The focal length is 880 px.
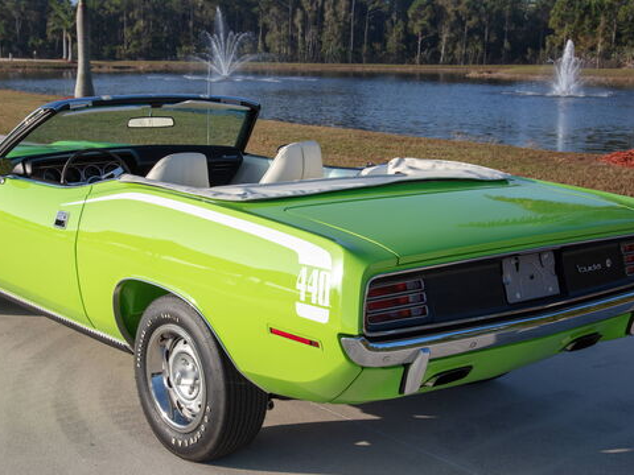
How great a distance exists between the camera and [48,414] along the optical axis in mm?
3895

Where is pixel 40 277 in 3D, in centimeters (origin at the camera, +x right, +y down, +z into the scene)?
(-131, 19, 414)

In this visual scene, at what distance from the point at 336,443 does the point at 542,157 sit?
11199 mm

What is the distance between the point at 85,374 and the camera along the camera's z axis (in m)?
4.40

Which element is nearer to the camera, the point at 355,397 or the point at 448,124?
the point at 355,397

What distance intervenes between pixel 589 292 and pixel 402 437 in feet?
3.22

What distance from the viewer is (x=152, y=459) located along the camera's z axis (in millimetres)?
3502

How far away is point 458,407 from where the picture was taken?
4142 millimetres

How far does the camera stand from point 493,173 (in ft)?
14.4

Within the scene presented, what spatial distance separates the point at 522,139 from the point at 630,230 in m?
16.4

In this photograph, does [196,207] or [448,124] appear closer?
[196,207]

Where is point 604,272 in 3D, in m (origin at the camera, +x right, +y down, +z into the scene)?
(1.15, 0.14, 3.60)

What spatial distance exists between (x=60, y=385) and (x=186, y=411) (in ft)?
3.30

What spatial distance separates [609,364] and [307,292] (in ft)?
8.05

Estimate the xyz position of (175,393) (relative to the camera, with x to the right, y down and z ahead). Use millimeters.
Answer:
(-574, 633, 3559)

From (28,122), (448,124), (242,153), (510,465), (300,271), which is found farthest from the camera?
(448,124)

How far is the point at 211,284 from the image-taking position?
3174mm

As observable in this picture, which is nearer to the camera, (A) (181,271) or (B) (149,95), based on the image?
(A) (181,271)

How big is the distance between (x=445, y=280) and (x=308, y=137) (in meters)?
13.9

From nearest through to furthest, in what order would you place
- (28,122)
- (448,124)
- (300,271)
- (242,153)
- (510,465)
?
1. (300,271)
2. (510,465)
3. (28,122)
4. (242,153)
5. (448,124)

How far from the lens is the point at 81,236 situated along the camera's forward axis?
381 centimetres

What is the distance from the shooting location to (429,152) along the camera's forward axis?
1471 centimetres

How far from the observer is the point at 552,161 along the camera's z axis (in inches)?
533
